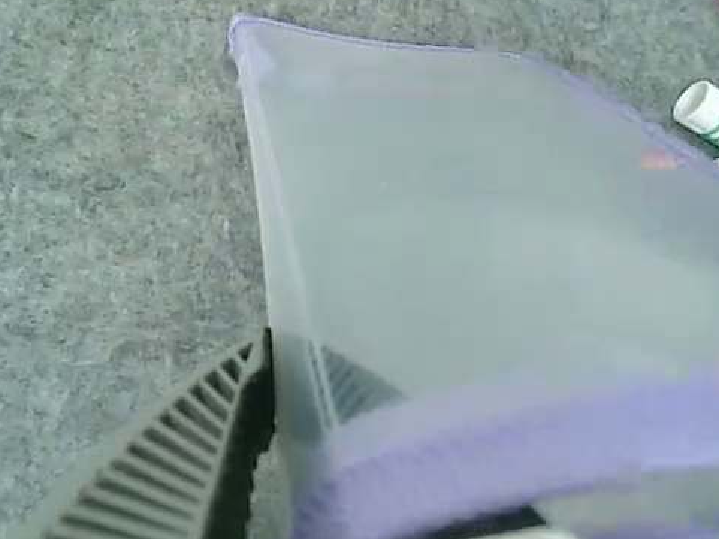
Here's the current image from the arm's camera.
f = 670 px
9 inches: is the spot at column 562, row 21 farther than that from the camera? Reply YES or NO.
YES
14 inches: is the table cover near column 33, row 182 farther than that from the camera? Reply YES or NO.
NO
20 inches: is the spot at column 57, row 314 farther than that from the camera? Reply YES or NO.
NO
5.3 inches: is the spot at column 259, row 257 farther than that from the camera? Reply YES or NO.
YES
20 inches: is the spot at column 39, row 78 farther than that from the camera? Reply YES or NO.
NO
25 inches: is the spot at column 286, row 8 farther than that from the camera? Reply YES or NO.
NO
